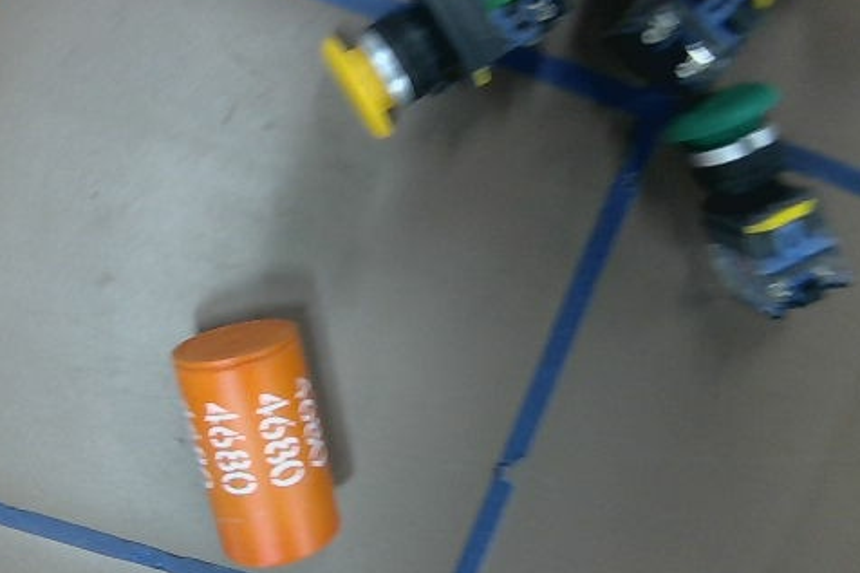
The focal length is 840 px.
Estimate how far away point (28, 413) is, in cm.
33.2
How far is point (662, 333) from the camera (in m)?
0.334
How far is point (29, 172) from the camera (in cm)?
30.8
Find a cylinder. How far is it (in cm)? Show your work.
Location: (243, 375)
Edge pixels: (232, 326), (287, 562)
Size in pixels = √((287 − 232)² + (562 − 326)²) = 242 px
Physical size ≈ 8.8 cm
Distance = focal length × physical size / size in pixels = 840 × 8.8 / 242 = 30.5 cm
